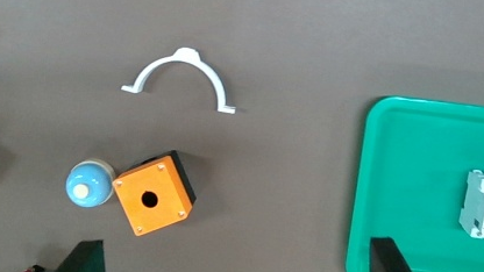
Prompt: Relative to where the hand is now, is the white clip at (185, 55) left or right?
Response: Left.

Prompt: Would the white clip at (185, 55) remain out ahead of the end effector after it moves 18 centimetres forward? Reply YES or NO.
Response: YES.

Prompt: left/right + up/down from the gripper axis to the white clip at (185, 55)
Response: Left: 9.2 centimetres, up: 4.6 centimetres.

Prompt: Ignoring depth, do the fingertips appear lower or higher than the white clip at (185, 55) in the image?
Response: Lower.

